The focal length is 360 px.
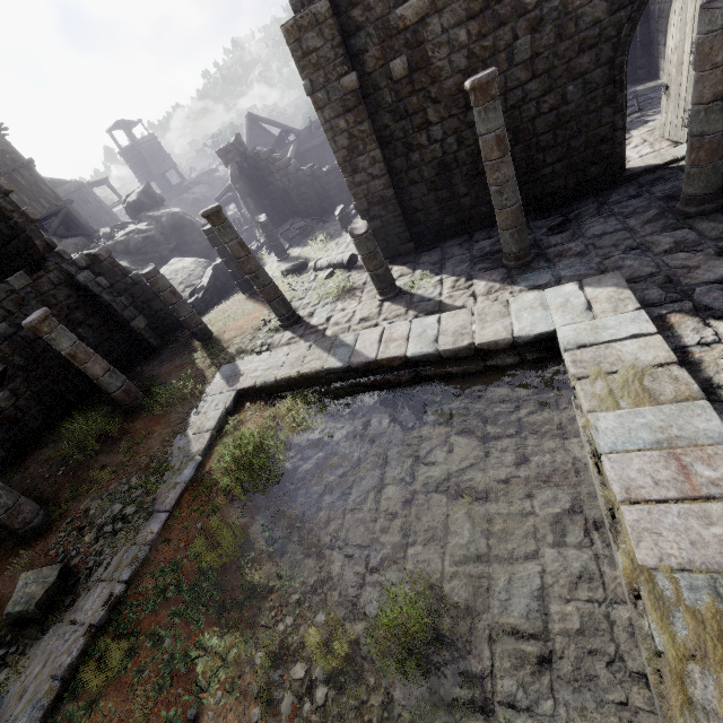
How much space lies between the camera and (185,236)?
79.5ft

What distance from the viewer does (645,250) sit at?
7145mm

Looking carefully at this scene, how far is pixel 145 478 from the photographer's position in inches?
314

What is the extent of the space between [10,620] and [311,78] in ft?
41.9

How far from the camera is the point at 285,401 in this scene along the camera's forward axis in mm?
8828

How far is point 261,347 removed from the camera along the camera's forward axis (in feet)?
36.7

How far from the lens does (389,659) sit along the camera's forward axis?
4.19 metres

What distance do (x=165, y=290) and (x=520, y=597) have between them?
12221 millimetres

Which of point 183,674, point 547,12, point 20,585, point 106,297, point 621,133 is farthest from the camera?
point 106,297

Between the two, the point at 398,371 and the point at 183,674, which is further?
the point at 398,371

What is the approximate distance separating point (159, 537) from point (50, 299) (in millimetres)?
8835

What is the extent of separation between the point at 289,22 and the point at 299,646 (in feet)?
40.5

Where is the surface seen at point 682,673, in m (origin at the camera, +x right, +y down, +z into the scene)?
(2.50, 2.43, 2.81)

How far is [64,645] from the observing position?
566cm

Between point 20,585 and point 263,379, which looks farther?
point 263,379

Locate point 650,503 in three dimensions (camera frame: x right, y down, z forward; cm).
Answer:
(297, 146, 372)

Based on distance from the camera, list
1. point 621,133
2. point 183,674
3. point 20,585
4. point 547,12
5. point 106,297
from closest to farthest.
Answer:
point 183,674 < point 20,585 < point 547,12 < point 621,133 < point 106,297

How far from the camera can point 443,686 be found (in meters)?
3.81

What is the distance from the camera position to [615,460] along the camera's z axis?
4156mm

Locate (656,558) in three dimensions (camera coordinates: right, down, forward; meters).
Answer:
(2.75, 1.84, 3.37)

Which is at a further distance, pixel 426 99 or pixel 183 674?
pixel 426 99

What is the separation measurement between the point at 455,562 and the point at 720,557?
102 inches

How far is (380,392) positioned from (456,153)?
7.18 meters
